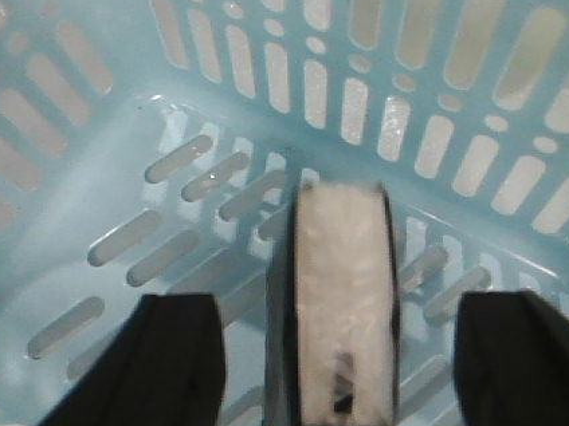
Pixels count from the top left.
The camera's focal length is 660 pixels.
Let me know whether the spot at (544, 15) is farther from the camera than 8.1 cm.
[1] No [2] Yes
[2] Yes
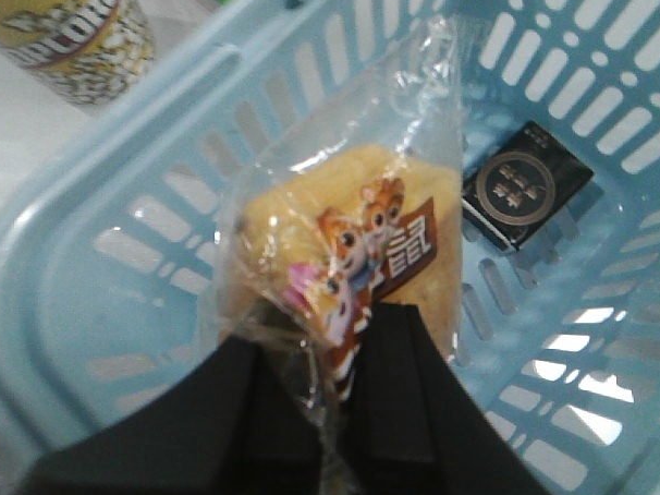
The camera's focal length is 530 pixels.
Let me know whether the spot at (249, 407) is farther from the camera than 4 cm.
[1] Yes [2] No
[1] Yes
